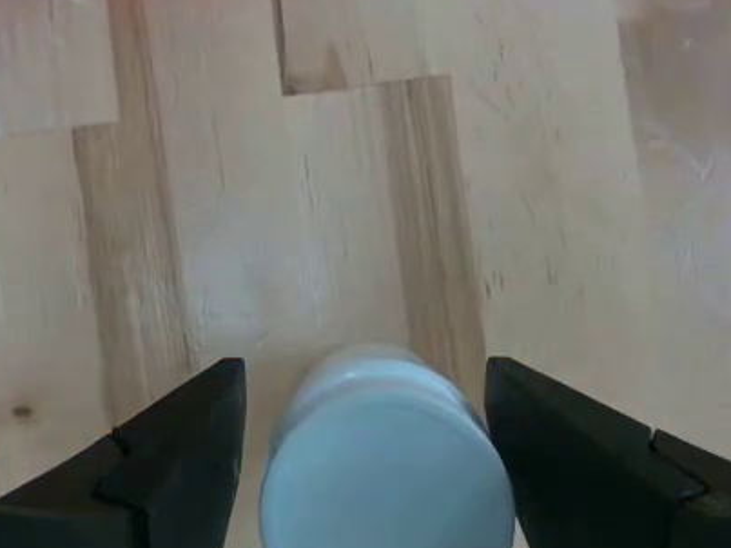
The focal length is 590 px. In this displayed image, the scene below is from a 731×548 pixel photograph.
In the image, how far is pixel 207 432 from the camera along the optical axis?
0.08 metres

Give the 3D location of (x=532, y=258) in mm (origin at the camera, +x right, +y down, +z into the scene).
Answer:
(42, -4, 153)

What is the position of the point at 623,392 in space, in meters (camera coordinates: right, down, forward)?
(0.064, 0.030, 0.152)

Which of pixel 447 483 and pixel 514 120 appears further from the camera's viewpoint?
pixel 514 120

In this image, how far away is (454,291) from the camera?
0.15 m

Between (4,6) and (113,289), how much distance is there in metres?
0.08

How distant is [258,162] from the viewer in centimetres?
15.2

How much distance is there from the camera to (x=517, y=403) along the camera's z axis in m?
0.10

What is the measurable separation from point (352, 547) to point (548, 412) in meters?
0.03

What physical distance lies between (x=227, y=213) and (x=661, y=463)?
0.373ft

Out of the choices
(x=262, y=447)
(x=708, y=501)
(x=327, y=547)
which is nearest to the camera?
(x=708, y=501)

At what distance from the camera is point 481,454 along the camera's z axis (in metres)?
0.08

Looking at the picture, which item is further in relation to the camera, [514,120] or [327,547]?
[514,120]

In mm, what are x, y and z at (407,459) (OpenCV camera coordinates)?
(6, 26, 83)

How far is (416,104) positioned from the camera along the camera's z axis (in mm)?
155

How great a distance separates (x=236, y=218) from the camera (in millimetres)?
151

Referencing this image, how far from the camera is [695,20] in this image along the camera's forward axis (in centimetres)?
15.8

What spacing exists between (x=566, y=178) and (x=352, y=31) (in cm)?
6.7

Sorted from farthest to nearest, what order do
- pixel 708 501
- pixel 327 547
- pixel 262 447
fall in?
pixel 262 447
pixel 327 547
pixel 708 501

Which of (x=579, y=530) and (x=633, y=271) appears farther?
(x=633, y=271)

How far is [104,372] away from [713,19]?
180mm

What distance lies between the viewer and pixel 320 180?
0.500 ft
